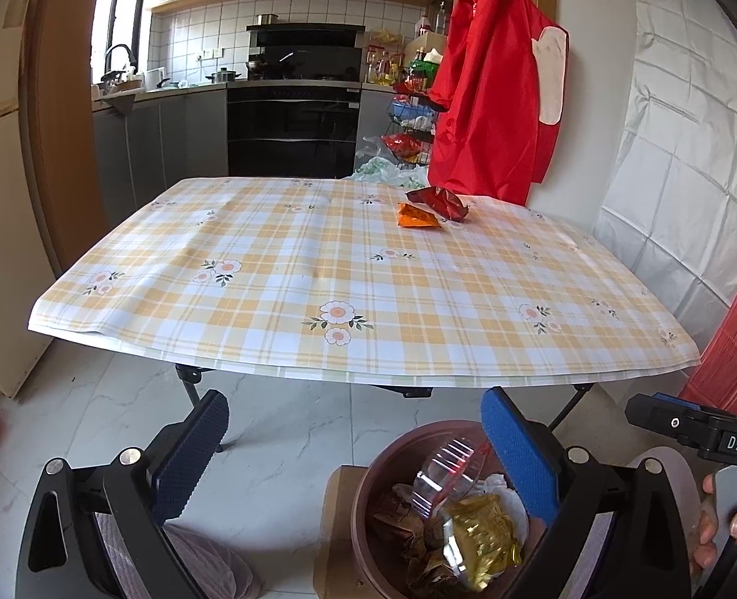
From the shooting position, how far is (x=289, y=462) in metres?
0.658

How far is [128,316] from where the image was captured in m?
0.293

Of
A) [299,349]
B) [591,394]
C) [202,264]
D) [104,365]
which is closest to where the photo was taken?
[299,349]

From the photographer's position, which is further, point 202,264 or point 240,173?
point 240,173

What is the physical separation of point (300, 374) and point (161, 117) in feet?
6.418

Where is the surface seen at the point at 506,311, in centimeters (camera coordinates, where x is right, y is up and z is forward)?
(18.7, -1.6, 39.6)

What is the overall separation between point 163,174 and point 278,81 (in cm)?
95.0

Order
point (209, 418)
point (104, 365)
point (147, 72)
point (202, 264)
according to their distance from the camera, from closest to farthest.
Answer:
1. point (209, 418)
2. point (202, 264)
3. point (104, 365)
4. point (147, 72)

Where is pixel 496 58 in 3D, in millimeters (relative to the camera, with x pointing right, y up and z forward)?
(322, 587, 550)

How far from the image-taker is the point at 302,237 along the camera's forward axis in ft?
1.586

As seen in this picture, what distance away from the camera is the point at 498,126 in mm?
654

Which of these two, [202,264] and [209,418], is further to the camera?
[202,264]

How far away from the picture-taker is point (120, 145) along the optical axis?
1033 millimetres

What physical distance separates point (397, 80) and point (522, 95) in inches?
62.11

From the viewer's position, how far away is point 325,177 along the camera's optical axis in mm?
2087

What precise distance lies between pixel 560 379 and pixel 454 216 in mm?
401

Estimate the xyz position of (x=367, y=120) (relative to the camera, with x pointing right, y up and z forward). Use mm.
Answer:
(6, 1169, 1821)

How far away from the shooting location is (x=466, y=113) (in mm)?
653

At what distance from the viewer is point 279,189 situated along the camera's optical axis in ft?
2.181

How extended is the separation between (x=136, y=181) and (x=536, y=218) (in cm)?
183.5

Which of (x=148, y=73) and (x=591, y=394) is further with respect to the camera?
(x=148, y=73)

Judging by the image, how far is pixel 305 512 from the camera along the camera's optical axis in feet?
1.856

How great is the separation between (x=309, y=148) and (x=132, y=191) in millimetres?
1190
